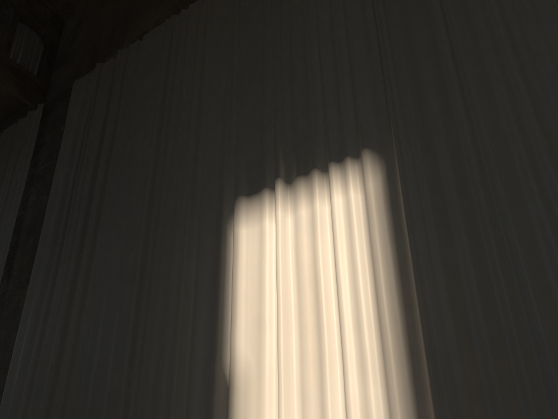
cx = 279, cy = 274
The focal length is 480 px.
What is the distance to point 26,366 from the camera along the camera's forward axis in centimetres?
688

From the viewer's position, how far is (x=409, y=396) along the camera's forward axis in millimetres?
3802

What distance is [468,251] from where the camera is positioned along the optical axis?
3933 millimetres

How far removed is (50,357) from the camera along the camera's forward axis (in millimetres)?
6659

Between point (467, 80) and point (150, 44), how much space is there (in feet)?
19.2

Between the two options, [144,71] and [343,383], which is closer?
[343,383]

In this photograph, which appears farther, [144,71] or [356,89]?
[144,71]

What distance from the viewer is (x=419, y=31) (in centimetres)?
504

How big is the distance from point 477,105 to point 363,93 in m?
1.25

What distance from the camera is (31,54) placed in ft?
35.2

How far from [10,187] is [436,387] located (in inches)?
354

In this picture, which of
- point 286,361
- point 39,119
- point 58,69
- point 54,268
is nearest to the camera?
point 286,361

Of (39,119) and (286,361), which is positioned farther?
(39,119)

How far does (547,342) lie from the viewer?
11.2ft

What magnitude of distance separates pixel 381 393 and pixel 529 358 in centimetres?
115

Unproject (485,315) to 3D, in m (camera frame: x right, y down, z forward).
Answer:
(1.59, 0.31, 3.69)

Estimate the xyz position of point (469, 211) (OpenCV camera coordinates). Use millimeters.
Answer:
(1605, -530, 4035)

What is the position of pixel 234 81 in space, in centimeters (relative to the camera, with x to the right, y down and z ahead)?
(-61, -264, 657)

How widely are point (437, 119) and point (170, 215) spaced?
3.48 meters

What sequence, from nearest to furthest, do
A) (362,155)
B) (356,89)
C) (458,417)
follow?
(458,417) < (362,155) < (356,89)

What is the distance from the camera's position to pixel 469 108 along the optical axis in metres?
4.36

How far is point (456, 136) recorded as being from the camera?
14.3ft

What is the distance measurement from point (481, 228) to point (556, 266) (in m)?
0.63
